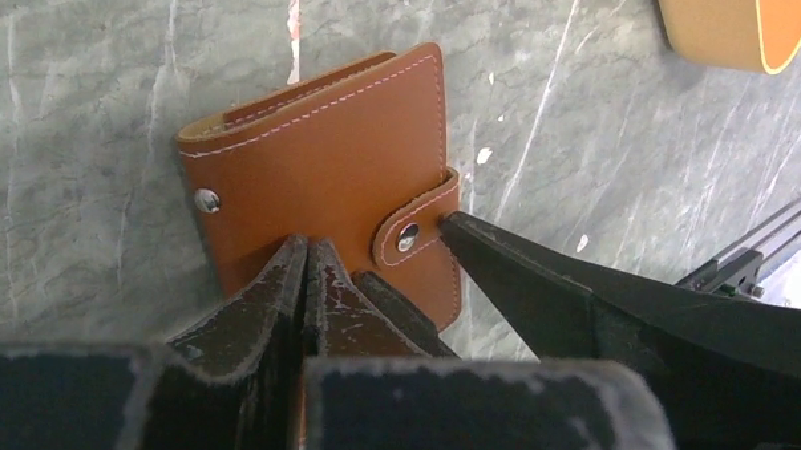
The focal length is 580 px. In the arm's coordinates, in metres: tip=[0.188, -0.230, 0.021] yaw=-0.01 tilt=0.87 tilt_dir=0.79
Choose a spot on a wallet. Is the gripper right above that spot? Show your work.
Wallet: pixel (316, 162)
Where the gripper would land: (273, 226)
Offset right in the picture ≈ 0.003 m
Offset up in the picture ≈ 0.022 m
Picture right, in the arm's axes = (cos(yaw), sin(yaw)) = (cos(-0.01), sin(-0.01)) = (1.000, -0.010)
Picture up, in the arm's axes = (-sin(yaw), cos(yaw)) = (0.010, 1.000)
Move = offset right × picture right + offset up × picture up = 0.003 × (1.000, -0.010) + 0.022 × (0.010, 1.000) = (0.003, 0.022) m
Target = tip + move = (0.188, -0.230) + (0.003, 0.022) = (0.191, -0.208) m
Distance to move = √(0.003² + 0.022²) = 0.022 m
Lined up (within 0.02 m)? 0.022 ≥ 0.02, so no
